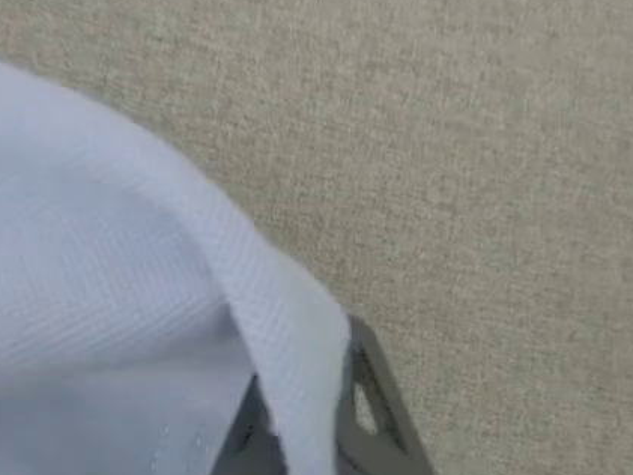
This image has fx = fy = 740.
> What's the z-distance of the surface at column 339, row 12 from the camera?
~209 millimetres
> Work out how far the surface at column 603, row 137 is from the camera's viewpoint.
~219 millimetres
> Report the point-to-point distance between the surface at column 339, row 12 and the surface at column 608, row 101.
~86 millimetres
> Give me the depth of the surface at column 495, row 29.
~220 millimetres
> Can you tell how far the surface at column 600, row 116 is from the camera?
~221 millimetres
